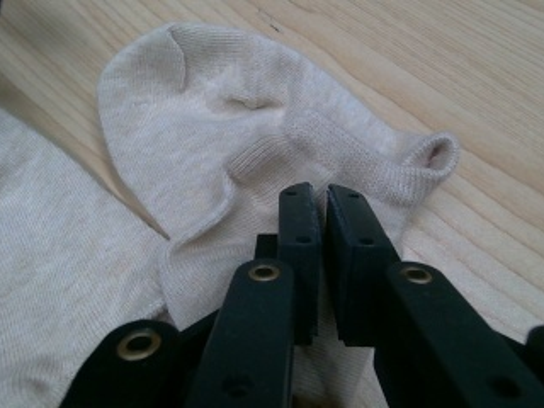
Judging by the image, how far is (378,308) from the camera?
0.233 feet

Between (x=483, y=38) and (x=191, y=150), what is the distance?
144 mm

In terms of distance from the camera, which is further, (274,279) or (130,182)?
(130,182)

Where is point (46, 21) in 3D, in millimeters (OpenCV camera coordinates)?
(-95, -77, 159)

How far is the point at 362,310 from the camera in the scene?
0.073 m

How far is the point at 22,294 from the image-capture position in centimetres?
10.4

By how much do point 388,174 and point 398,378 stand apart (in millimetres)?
53

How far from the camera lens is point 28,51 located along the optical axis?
0.150 metres

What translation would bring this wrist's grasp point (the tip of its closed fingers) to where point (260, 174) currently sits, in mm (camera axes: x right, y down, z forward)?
(-17, -15, -10)

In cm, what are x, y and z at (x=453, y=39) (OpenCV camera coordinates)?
(8.1, -7.3, 16.1)

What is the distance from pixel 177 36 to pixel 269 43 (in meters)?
0.029

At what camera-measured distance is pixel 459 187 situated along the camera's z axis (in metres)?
0.123

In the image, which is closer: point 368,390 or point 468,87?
point 368,390

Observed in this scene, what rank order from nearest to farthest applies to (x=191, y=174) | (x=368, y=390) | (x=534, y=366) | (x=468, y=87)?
(x=534, y=366) < (x=368, y=390) < (x=191, y=174) < (x=468, y=87)

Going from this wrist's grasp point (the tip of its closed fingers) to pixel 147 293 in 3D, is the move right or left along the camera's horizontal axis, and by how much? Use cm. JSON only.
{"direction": "left", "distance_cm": 4.4}

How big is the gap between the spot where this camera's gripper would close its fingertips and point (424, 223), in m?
0.035

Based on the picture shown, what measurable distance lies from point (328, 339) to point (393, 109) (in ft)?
0.306

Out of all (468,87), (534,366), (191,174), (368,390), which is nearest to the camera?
(534,366)

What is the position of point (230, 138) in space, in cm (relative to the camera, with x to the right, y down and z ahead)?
(-1.2, -1.9, 10.8)

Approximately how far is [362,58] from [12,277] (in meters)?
0.145

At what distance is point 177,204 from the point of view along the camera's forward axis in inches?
3.92

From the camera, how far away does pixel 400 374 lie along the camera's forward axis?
6.1cm

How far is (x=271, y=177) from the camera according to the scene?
0.103 metres

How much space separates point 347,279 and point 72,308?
0.249 feet

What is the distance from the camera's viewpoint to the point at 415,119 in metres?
0.137

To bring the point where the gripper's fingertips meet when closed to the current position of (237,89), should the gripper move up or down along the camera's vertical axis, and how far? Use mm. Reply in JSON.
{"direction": "up", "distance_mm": 43}
